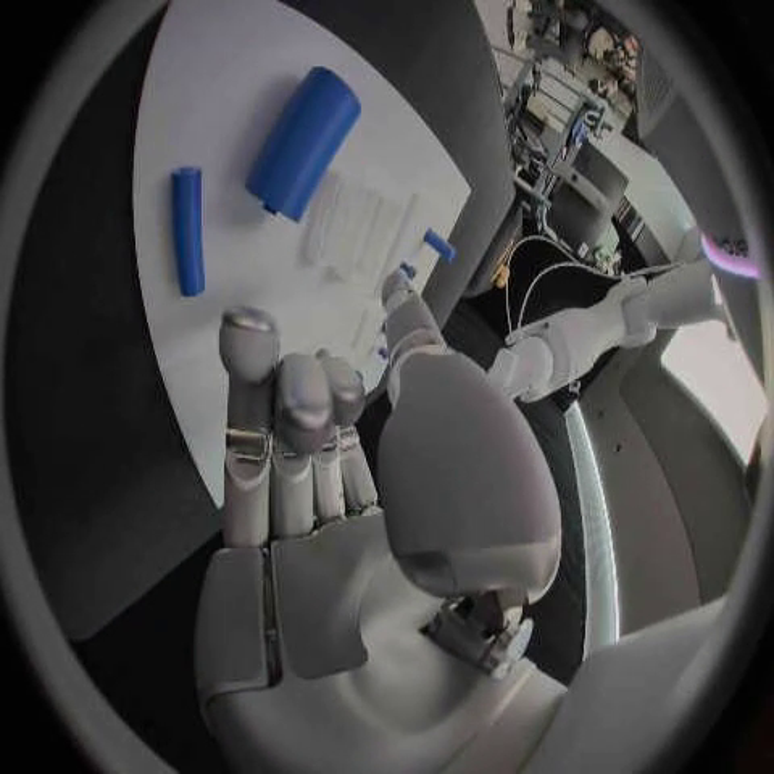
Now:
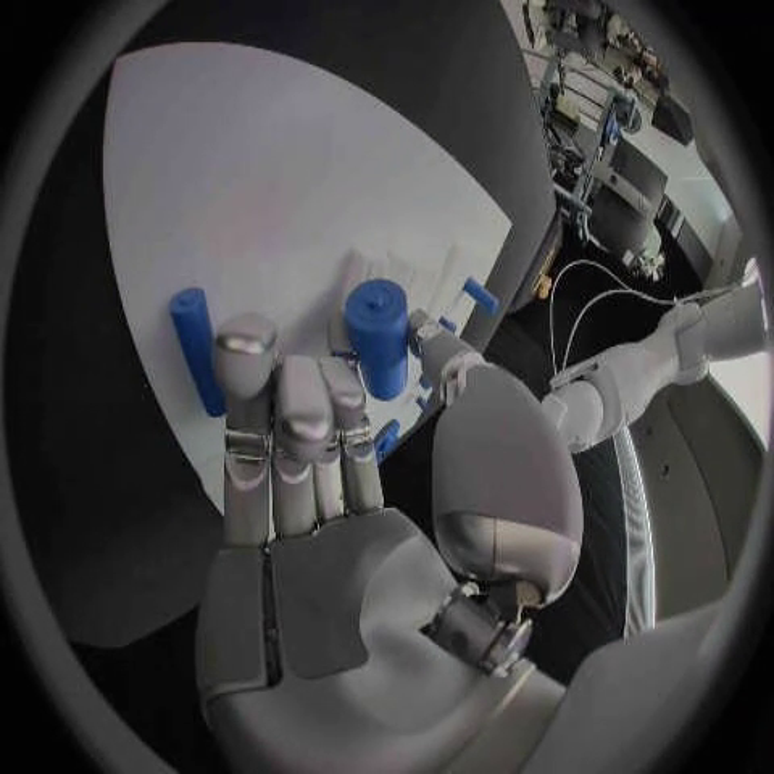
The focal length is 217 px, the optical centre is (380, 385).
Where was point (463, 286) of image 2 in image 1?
[425, 235]
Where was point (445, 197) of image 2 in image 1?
[411, 144]
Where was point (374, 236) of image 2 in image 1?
[349, 160]
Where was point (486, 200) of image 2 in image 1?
[447, 159]
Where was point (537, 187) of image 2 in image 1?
[498, 163]
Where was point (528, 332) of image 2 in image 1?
[487, 322]
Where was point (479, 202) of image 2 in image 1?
[441, 158]
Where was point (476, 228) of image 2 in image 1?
[437, 182]
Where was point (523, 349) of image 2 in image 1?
[482, 333]
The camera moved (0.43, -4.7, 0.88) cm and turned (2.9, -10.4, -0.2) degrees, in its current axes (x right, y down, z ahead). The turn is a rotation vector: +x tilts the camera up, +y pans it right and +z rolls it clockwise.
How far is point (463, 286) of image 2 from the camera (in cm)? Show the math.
Match in image 1: (425, 235)
Lens distortion: too large to triangulate
Depth by eye ≈ 23.3 cm
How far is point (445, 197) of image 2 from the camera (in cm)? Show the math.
Match in image 1: (411, 144)
Lens distortion: too large to triangulate
Depth by eye ≈ 13.5 cm
